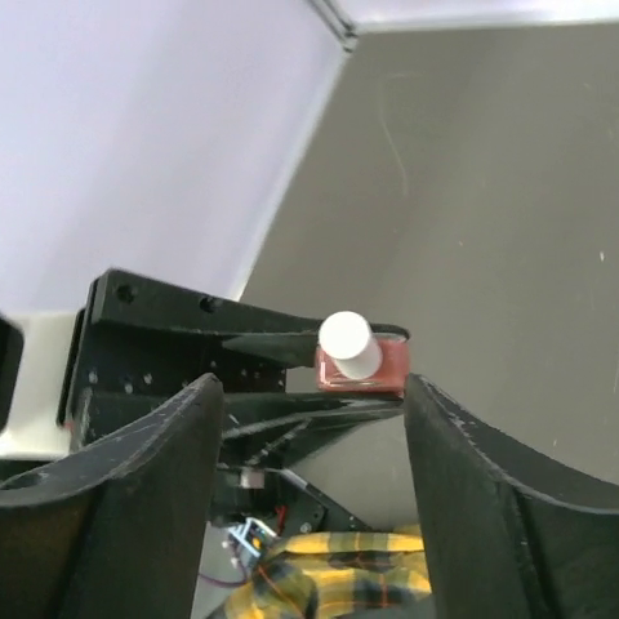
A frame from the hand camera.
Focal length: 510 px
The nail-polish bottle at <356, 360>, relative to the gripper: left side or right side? right
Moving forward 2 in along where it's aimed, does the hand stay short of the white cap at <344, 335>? no
